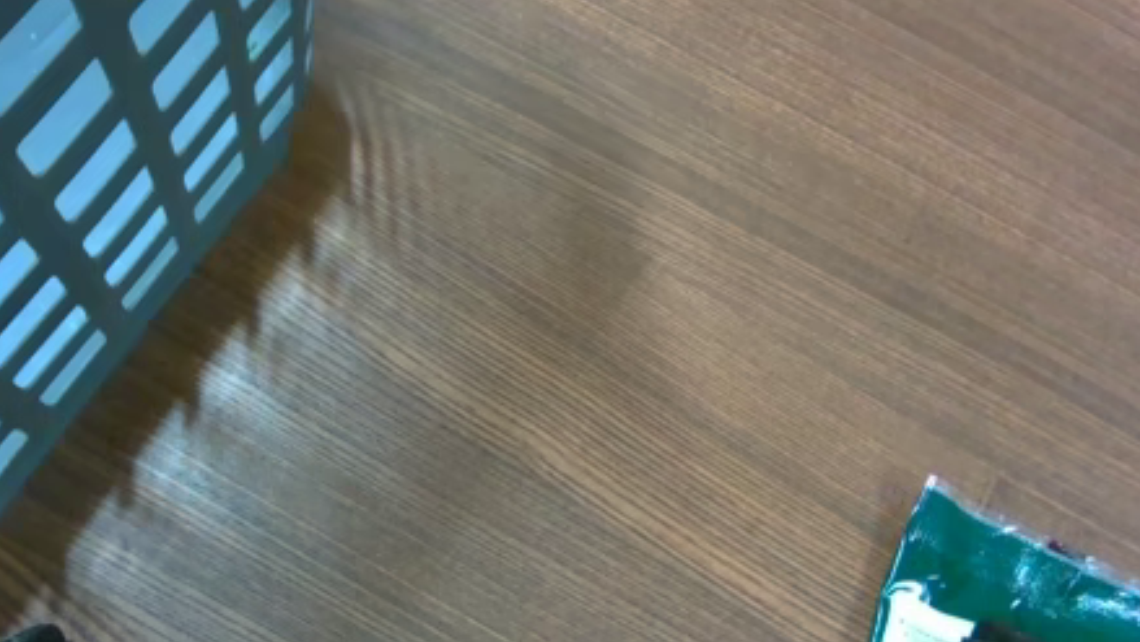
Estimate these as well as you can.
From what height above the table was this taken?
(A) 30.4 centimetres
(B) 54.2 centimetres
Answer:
A
